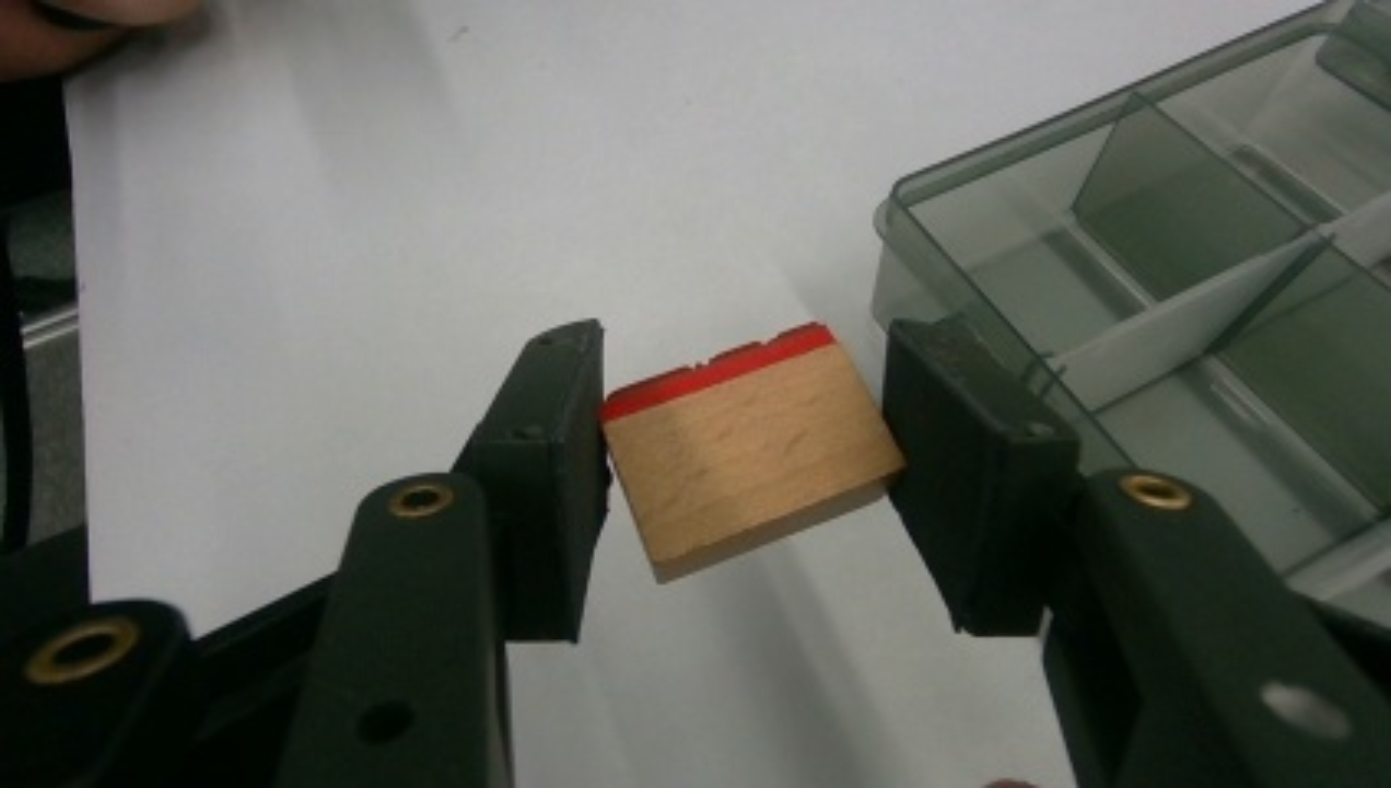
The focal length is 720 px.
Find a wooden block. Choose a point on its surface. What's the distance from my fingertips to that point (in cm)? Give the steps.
Where the fingertips would meet: at (750, 435), depth ~ 11.2 cm
Wooden block: at (749, 444), depth ~ 8.5 cm
Forward = object depth - fingertip depth = 8.5 - 11.2 = -2.7 cm
Right of the fingertips ~ -0.2 cm
Down from the fingertips ~ 0.0 cm
Total distance = sqrt(forward**2 + right**2 + down**2) = sqrt((-2.7)**2 + (-0.2)**2 + 0.0**2) = 2.7 cm
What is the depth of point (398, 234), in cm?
20.2
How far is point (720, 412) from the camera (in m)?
0.086
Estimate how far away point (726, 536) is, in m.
0.081
